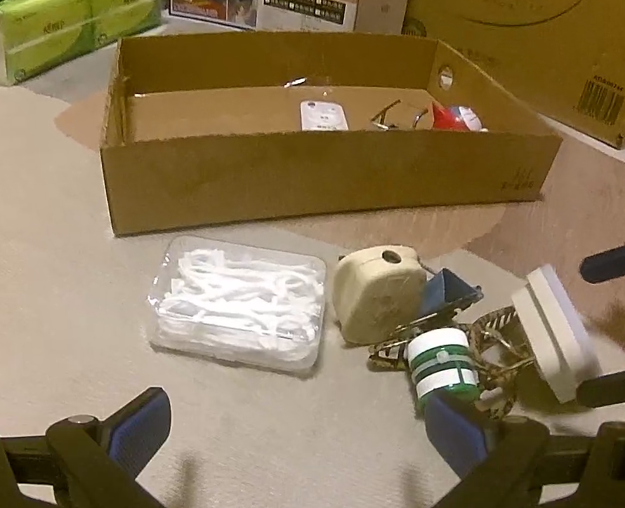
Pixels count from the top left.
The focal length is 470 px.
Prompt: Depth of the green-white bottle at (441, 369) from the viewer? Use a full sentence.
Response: The camera sees the green-white bottle at (441, 369) at a depth of 20.6 cm.

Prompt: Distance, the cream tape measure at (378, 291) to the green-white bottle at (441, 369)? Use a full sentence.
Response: The actual distance between the cream tape measure at (378, 291) and the green-white bottle at (441, 369) is close to 4.8 cm.

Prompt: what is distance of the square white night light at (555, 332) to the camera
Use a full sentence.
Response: The depth of the square white night light at (555, 332) is 20.3 cm.

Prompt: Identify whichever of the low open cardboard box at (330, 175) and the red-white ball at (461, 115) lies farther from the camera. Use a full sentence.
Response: Measured from the camera, the farther of the low open cardboard box at (330, 175) and the red-white ball at (461, 115) is the red-white ball.

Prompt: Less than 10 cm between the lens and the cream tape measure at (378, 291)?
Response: nope

